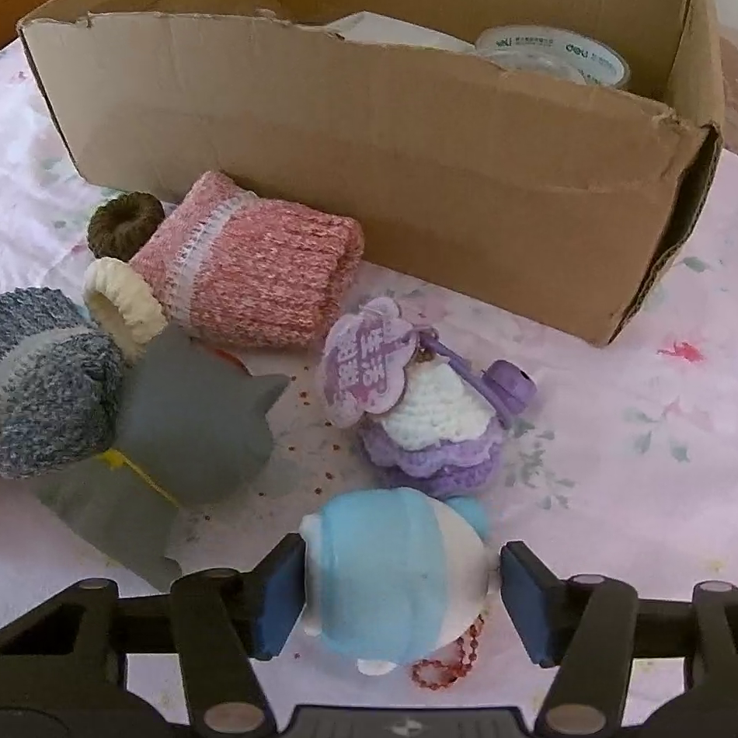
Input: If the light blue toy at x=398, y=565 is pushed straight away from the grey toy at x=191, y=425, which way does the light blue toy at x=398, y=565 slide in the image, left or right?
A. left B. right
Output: B.
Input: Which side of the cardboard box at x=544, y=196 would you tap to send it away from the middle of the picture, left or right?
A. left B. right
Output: A.
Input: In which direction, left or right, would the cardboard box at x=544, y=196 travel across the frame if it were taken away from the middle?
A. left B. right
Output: B.
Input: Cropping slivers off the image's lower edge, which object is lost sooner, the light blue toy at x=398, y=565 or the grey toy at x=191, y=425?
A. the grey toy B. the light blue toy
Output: B.
